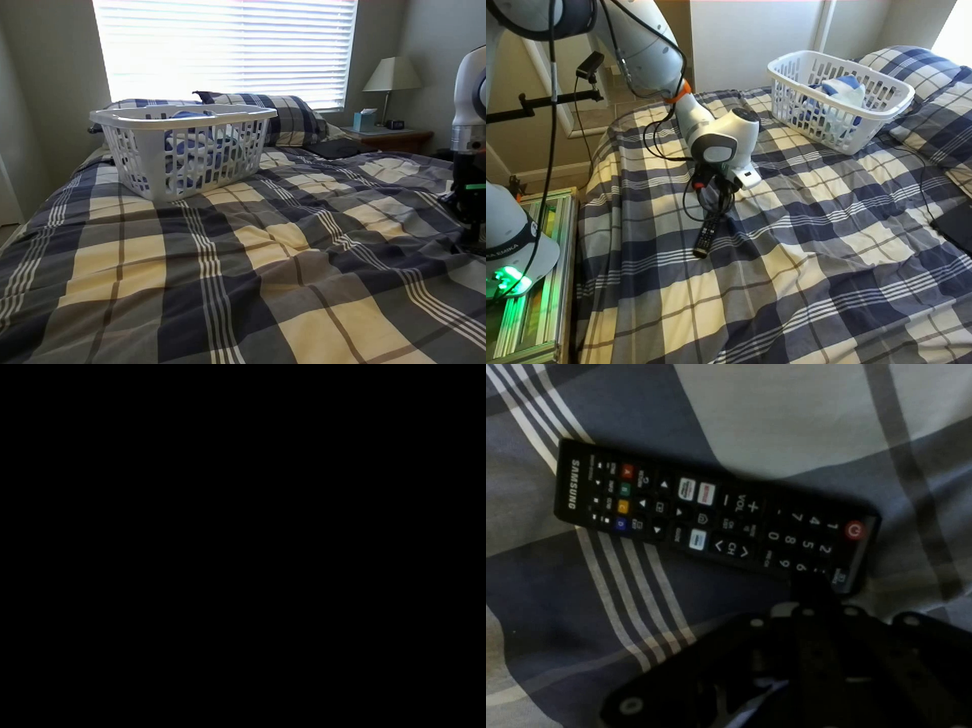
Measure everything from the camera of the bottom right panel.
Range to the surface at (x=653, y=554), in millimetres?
202 mm

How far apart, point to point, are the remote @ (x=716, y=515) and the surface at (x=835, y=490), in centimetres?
5.8 cm

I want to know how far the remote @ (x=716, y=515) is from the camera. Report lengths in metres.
0.184 m

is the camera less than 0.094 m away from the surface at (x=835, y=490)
No

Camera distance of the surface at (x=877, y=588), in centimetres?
18.5 cm

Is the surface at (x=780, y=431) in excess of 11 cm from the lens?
Yes

